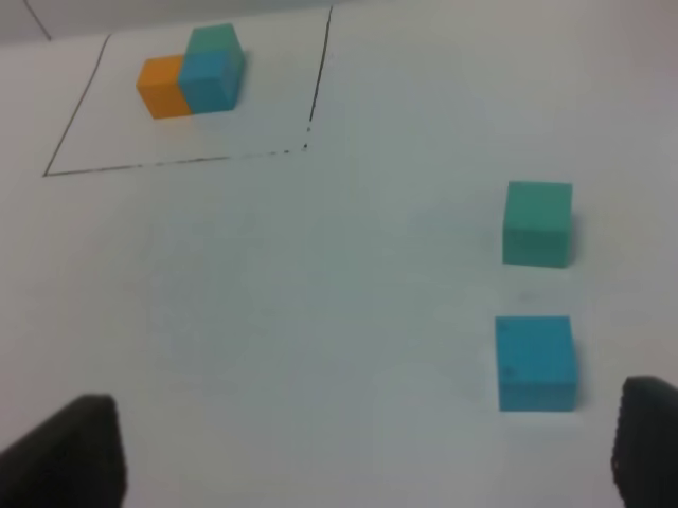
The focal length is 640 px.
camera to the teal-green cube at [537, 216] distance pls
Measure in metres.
0.39 metres.

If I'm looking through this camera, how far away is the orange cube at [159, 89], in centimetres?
Looks like 56 centimetres.

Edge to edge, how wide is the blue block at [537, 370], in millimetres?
39 millimetres wide.

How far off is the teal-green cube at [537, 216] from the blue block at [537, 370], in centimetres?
Roughly 10 centimetres in a straight line.

